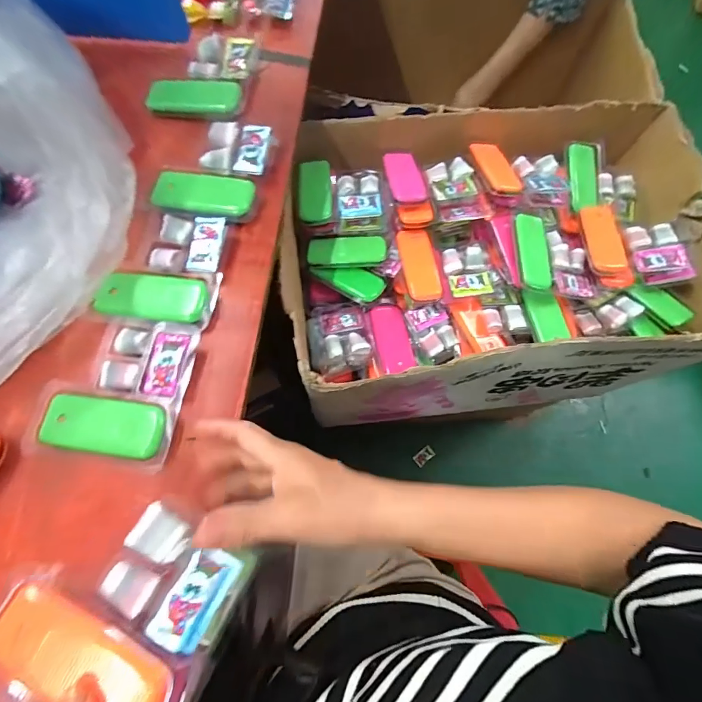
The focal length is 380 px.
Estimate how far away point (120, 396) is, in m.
0.325
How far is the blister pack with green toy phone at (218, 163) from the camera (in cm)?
40.5
